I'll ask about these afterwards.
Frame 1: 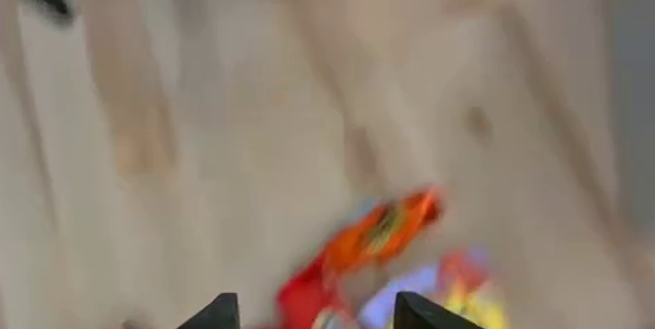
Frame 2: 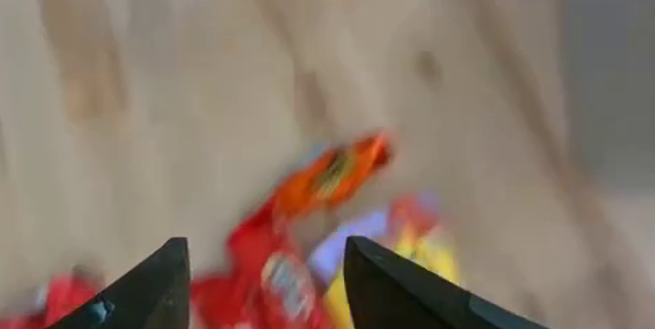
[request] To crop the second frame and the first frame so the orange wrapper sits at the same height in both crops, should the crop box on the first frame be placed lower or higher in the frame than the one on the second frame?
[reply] Lower
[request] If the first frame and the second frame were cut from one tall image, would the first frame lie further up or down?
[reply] Up
